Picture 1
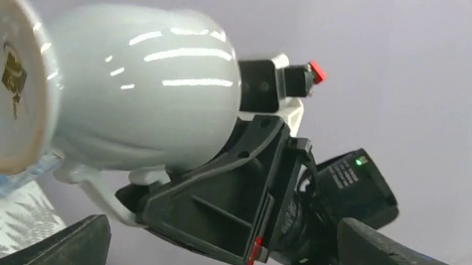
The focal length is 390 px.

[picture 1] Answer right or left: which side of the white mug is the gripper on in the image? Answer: right
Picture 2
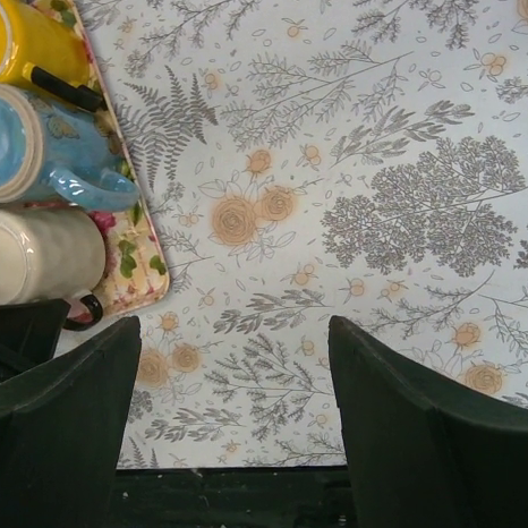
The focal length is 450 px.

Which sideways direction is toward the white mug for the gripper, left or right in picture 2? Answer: left
